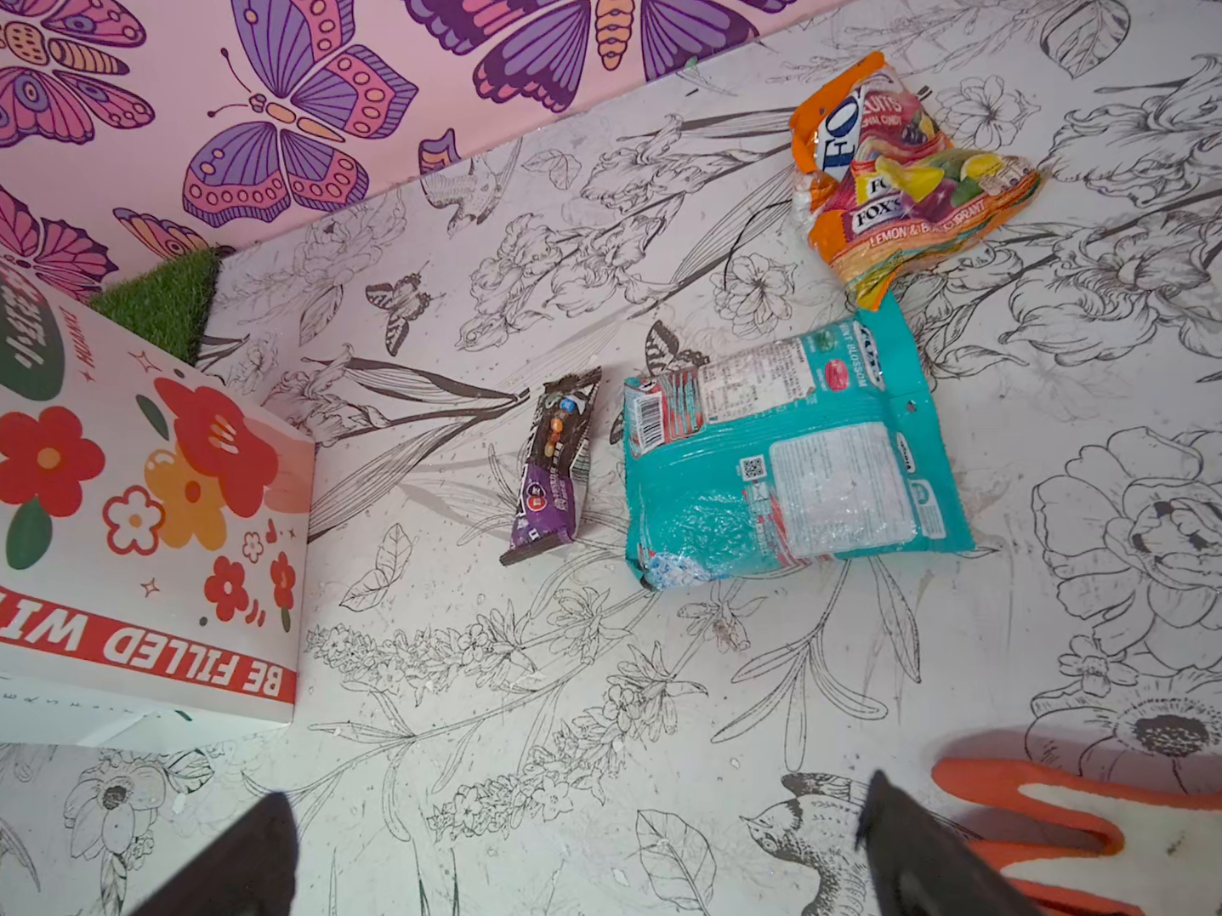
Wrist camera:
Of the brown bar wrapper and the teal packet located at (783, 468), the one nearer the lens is the teal packet.
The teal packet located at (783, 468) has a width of 11.6 cm.
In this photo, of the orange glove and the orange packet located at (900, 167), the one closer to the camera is the orange glove.
